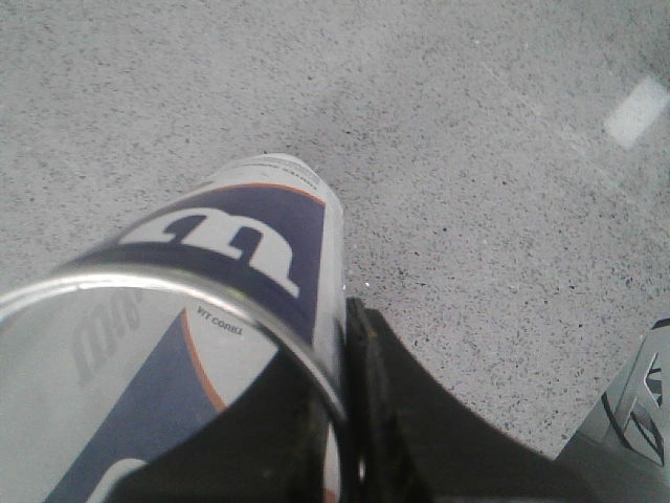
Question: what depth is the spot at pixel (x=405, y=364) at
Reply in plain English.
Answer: Maybe 9.3 centimeters.

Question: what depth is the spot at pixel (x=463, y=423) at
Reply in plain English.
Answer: Maybe 7.3 centimeters.

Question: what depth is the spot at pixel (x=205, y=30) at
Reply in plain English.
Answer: Maybe 37.4 centimeters.

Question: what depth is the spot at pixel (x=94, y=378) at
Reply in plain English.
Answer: Maybe 13.7 centimeters.

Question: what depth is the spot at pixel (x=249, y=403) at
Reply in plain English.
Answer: Maybe 8.0 centimeters.

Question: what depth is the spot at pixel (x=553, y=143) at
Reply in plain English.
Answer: Maybe 38.2 centimeters.

